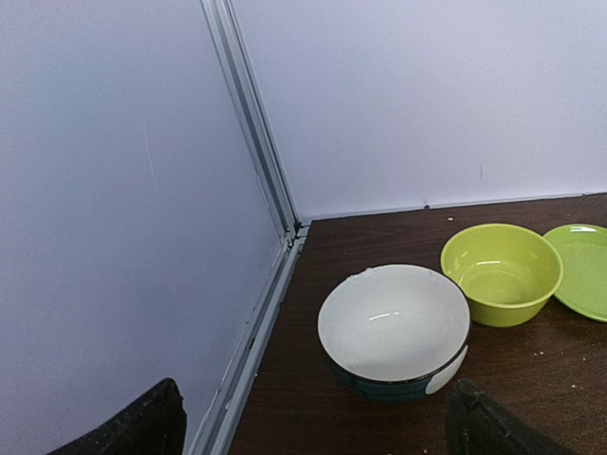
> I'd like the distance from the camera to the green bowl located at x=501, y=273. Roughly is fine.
28 cm or so.
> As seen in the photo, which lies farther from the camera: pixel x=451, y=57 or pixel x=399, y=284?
It would be pixel x=451, y=57.
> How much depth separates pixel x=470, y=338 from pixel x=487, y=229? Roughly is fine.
It's 4 cm deeper.
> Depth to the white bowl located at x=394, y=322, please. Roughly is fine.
It's roughly 26 cm from the lens.
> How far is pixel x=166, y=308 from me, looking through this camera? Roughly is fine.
26 cm or so.
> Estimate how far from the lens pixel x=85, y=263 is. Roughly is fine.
Close to 18 cm.
